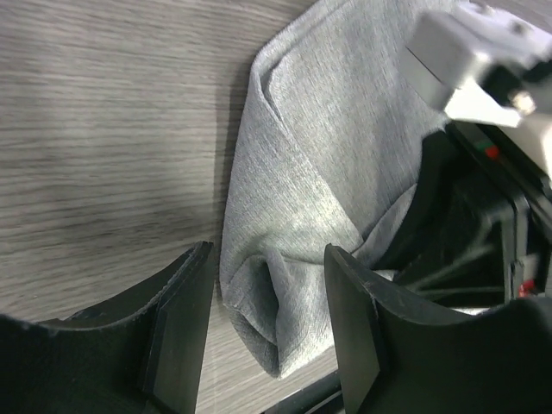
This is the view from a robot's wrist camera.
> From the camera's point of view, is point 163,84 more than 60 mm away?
Yes
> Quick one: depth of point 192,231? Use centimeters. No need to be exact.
About 16 cm
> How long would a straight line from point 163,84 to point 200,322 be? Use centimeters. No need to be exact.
About 9 cm
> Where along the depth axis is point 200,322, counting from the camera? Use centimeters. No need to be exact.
About 12 cm
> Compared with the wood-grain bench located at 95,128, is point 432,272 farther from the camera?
Yes
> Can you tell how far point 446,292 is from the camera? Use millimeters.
About 196 mm
